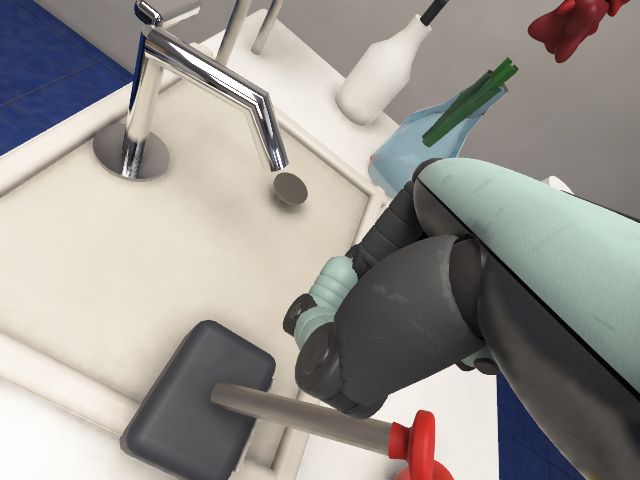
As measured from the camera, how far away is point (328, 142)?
2.421 feet

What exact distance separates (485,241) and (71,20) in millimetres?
2120

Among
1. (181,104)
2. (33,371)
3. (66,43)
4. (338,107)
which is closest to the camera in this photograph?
(33,371)

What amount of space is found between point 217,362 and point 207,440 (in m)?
0.066

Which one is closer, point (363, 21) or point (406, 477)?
point (406, 477)

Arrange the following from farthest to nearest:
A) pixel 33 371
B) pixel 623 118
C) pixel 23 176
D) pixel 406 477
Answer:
1. pixel 623 118
2. pixel 406 477
3. pixel 23 176
4. pixel 33 371

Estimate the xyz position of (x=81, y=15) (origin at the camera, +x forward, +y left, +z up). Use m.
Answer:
(1.505, 1.058, 0.996)

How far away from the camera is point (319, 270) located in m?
0.535

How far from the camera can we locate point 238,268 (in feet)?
1.512

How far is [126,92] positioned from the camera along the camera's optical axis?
1.560 feet

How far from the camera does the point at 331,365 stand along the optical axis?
8.8cm

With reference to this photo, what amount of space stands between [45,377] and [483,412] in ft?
2.140

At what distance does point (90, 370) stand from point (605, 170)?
163.5 cm

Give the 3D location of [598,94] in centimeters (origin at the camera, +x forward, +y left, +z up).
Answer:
(110.9, -91.0, 47.5)

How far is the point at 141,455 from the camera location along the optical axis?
279 mm

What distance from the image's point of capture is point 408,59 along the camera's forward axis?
0.721 m

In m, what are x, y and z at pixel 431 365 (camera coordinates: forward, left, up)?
(0.078, -0.026, -0.029)

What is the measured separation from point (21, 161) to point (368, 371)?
450 mm

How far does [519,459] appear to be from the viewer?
1.852 metres

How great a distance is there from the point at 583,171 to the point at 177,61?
149.7cm

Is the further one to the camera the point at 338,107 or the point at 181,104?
the point at 338,107

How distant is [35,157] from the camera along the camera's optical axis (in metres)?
0.374

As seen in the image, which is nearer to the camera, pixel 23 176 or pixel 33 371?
pixel 33 371
